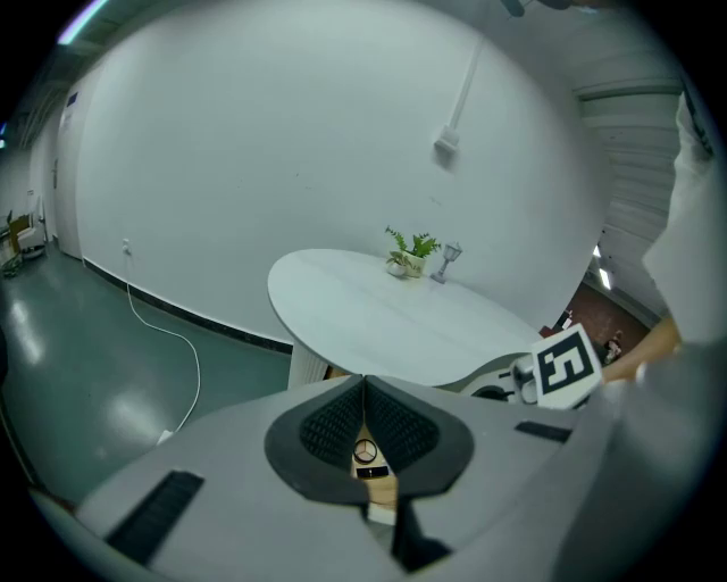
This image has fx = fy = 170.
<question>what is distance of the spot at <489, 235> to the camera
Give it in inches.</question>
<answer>29.9 inches</answer>
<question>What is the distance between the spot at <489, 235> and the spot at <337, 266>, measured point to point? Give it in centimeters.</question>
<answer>80.8 centimeters</answer>
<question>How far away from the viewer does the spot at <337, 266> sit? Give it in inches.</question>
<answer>18.6 inches</answer>
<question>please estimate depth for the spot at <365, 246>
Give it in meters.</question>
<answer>0.742 meters</answer>
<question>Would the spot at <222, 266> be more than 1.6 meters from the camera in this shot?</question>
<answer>No</answer>
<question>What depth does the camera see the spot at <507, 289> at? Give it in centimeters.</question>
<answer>92.0 centimeters</answer>
